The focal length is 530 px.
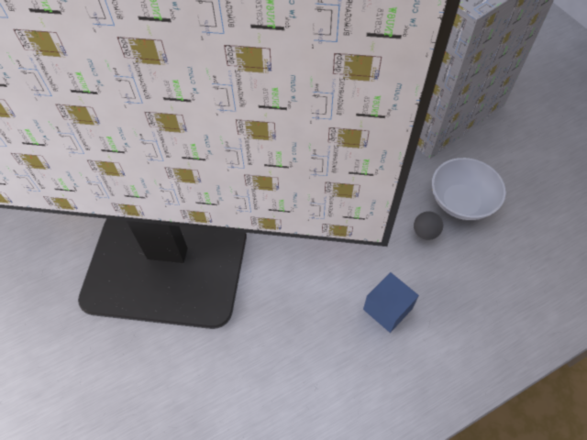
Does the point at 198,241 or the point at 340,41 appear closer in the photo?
the point at 340,41

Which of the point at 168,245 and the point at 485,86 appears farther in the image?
the point at 485,86

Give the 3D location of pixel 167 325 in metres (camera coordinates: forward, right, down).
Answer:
(0.739, -0.174, 0.146)

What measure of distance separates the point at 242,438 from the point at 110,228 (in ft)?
1.198

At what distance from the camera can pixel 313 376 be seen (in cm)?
70.1

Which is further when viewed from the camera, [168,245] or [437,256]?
[437,256]

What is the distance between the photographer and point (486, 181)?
0.833m

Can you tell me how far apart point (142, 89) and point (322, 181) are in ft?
0.634

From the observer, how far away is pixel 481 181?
83.8 centimetres

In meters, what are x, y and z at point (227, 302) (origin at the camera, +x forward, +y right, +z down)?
(0.745, -0.091, 0.116)

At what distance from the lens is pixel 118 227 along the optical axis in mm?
809

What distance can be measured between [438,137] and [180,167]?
1.486ft

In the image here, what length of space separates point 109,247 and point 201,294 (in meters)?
0.162

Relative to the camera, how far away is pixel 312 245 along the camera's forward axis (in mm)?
801

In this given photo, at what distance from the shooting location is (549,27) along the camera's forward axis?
3.422 feet

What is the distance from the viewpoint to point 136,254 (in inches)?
30.92

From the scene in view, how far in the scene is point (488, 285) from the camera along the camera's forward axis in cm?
76.5
